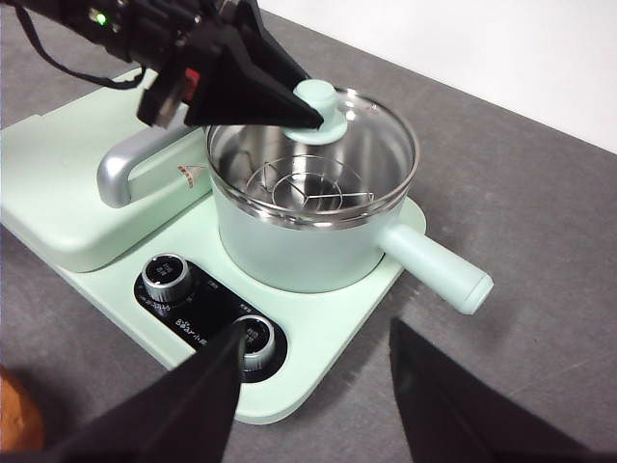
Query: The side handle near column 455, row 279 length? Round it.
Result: It measures roughly 8 cm.
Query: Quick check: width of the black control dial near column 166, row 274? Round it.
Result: 3 cm or so.
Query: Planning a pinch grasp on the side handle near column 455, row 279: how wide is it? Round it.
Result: It's about 3 cm across.
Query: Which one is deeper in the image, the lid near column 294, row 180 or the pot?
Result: It's the lid.
